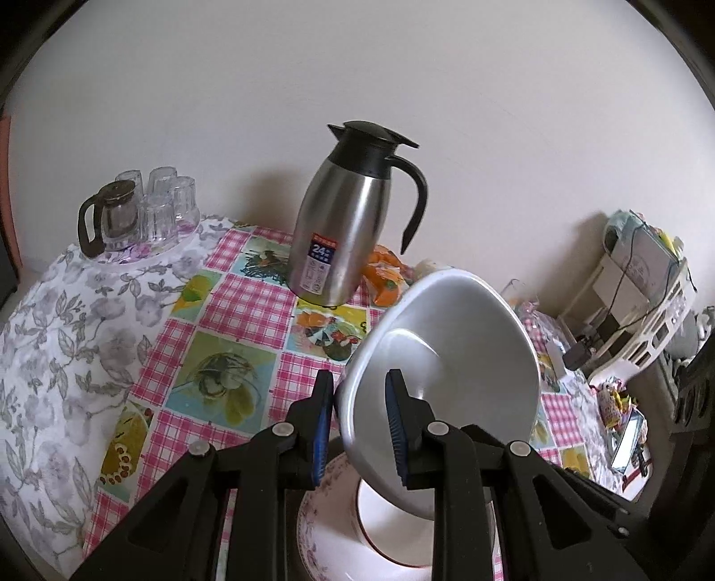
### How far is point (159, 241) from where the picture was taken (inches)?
Around 14.4 inches

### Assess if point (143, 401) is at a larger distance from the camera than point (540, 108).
Nope

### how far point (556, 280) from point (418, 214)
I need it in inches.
Around 23.8 inches

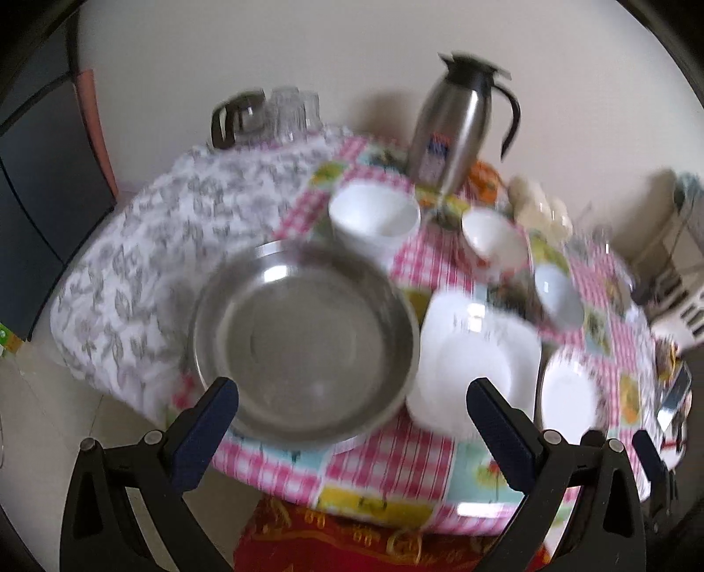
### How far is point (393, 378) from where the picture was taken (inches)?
Around 10.2 inches

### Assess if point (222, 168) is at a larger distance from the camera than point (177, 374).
Yep

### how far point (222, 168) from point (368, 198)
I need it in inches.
Around 12.1 inches

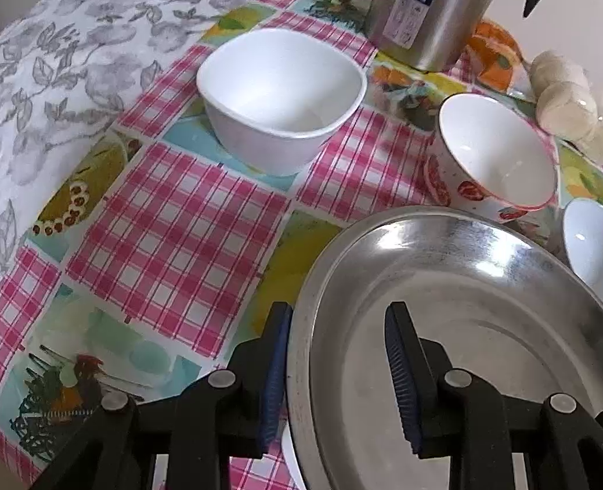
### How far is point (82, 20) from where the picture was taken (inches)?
Around 12.6 inches

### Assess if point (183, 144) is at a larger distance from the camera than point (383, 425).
Yep

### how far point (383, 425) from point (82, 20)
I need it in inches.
Around 19.9 inches

